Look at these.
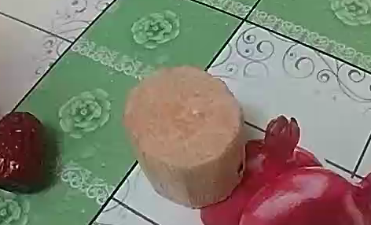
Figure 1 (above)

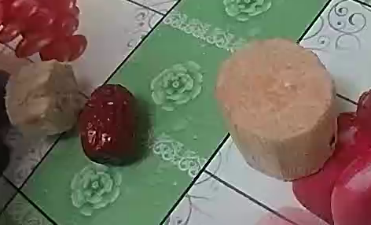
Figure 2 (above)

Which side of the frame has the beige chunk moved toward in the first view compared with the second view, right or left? left
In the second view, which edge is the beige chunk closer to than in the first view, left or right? right
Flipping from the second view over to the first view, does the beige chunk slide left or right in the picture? left
